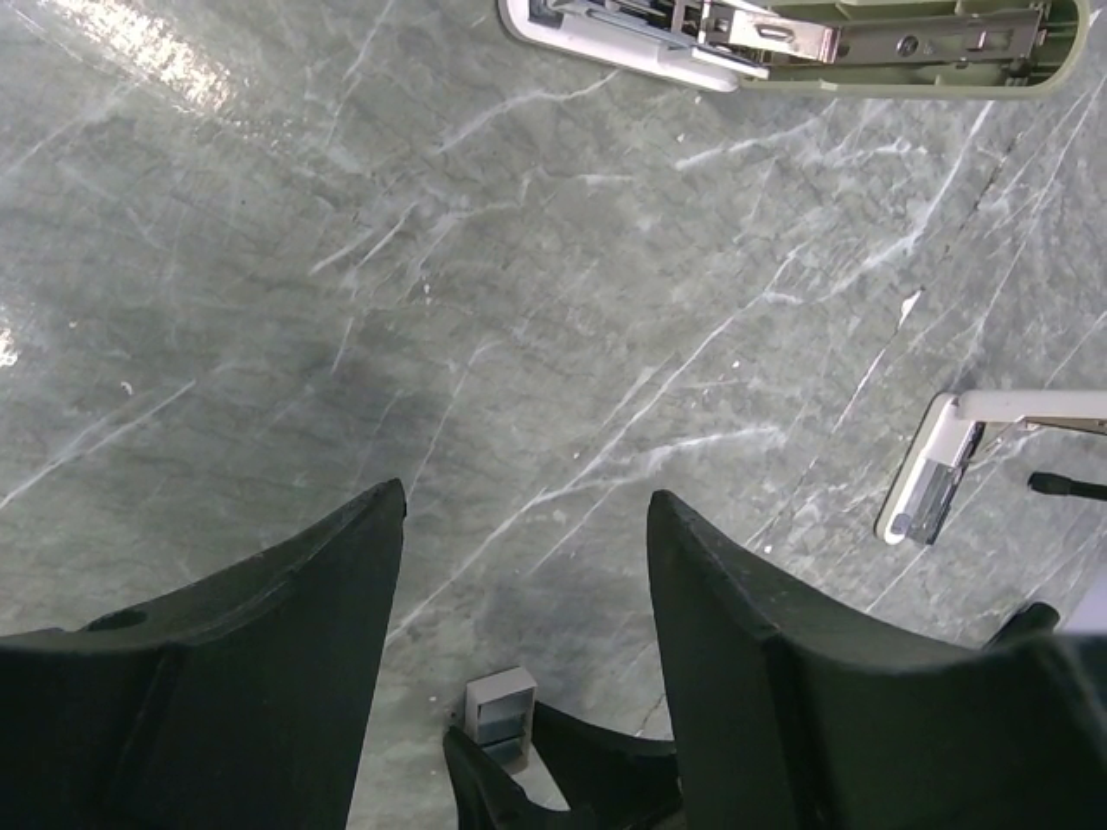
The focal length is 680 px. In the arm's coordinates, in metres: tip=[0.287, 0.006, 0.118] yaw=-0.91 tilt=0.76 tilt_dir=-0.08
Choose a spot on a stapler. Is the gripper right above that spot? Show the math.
Stapler: at (947, 440)
Spot straight below the gripper: (368, 379)
Offset right in the image ≈ 0.359 m
Offset up in the image ≈ -0.089 m
Image right, in the arm's axes = (cos(yaw), sin(yaw)) = (cos(-0.91), sin(-0.91)) = (0.614, -0.790)
Image up, in the arm's axes = (-sin(yaw), cos(yaw)) = (0.790, 0.614)
Move = offset right × image right + offset up × image up = 0.359 × (0.614, -0.790) + (-0.089) × (0.790, 0.614) = (0.150, -0.338) m
Goal = tip + move = (0.287, 0.006) + (0.150, -0.338) = (0.437, -0.332) m
Length of the move = √(0.150² + (-0.338)²) = 0.370 m
Lined up (within 0.02 m)? 0.370 ≥ 0.02, so no
